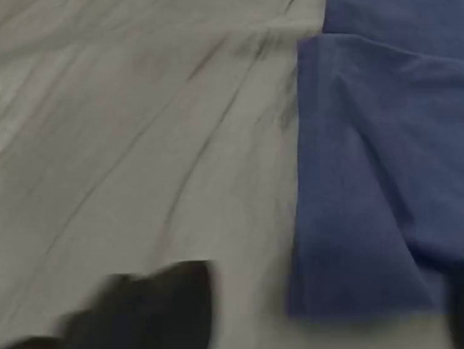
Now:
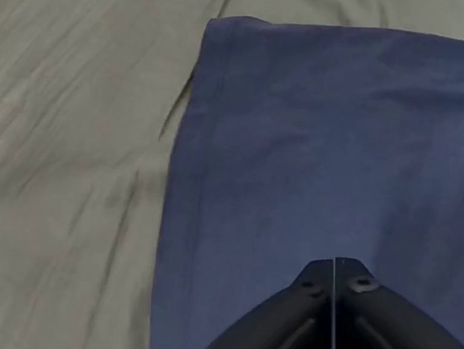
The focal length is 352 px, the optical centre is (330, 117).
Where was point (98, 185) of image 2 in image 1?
[226, 40]
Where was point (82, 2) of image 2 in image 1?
out of view
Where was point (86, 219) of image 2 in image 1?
[213, 64]
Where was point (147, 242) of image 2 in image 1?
[274, 83]
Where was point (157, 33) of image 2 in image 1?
out of view
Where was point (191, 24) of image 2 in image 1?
out of view
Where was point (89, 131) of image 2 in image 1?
[217, 3]
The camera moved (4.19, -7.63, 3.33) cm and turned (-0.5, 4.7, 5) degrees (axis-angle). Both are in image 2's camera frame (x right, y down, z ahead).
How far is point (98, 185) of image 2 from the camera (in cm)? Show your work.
Same point in image 1: (226, 40)
Lens distortion: too large to triangulate
Depth by eye ≈ 15.8 cm
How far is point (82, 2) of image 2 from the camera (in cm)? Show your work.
Same point in image 1: out of view, so can't triangulate
Depth by eye ≈ 22.6 cm
